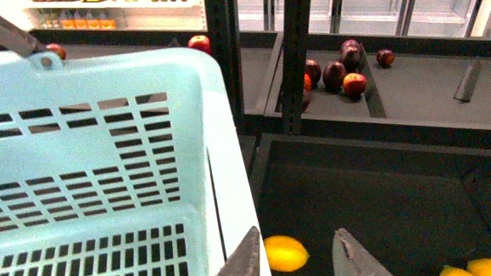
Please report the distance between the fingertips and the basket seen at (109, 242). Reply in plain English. Something like 331 millimetres.
